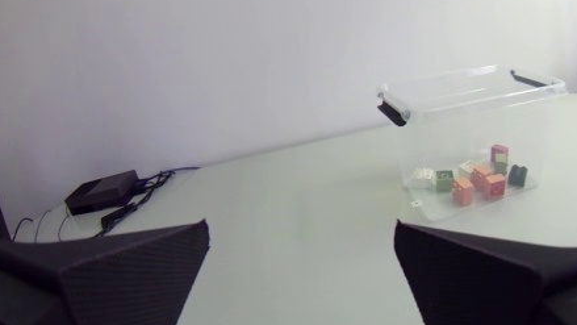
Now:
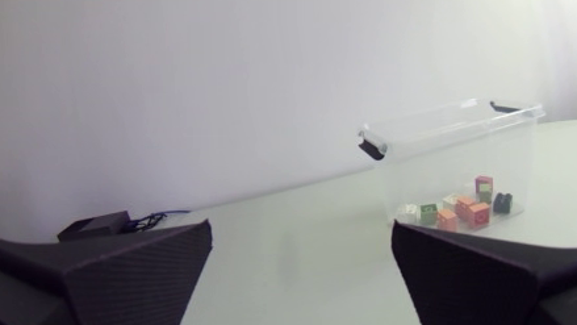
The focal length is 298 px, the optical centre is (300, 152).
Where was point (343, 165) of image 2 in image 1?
[358, 120]
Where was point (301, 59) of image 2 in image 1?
[315, 14]
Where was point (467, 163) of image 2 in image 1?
[485, 133]
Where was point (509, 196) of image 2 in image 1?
[524, 169]
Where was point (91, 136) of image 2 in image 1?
[97, 95]
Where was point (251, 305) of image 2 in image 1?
[266, 270]
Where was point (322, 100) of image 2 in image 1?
[336, 56]
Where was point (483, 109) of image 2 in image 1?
[502, 78]
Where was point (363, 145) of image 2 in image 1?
[382, 107]
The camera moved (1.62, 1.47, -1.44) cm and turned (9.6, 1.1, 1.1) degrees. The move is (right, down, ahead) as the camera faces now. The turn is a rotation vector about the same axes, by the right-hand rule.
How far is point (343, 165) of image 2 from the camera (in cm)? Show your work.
Same point in image 1: (358, 120)
Lens distortion: small
Corrected for the turn = (358, 120) rotated by (-9.6, -1.1, -1.1) degrees = (352, 169)
Disparity in x = 352 - 343 = 9 px, too small to triangulate
Depth by eye ≈ 82.4 cm
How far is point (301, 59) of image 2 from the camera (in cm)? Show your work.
Same point in image 1: (315, 14)
Lens distortion: too large to triangulate
Depth by eye ≈ 75.5 cm
